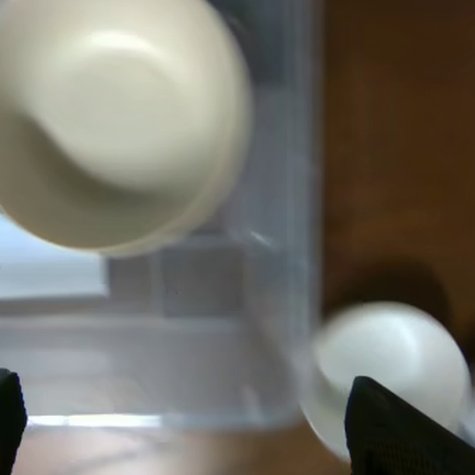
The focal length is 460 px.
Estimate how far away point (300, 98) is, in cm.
35.4
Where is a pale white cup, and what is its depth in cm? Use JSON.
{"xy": [382, 342], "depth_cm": 37.2}
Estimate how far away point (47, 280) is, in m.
0.373
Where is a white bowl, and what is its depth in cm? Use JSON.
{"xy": [99, 105], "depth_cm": 32.1}
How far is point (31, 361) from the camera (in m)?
0.383
